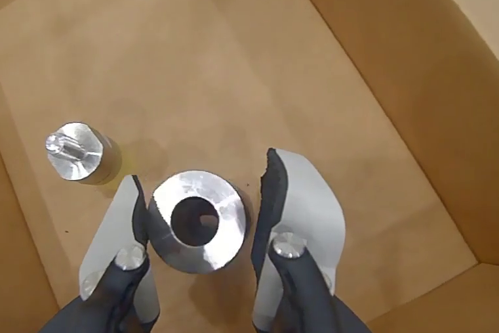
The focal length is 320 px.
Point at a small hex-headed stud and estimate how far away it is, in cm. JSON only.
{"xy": [75, 151], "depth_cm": 12.9}
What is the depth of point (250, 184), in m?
0.162
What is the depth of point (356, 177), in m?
0.155
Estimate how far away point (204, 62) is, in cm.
17.5
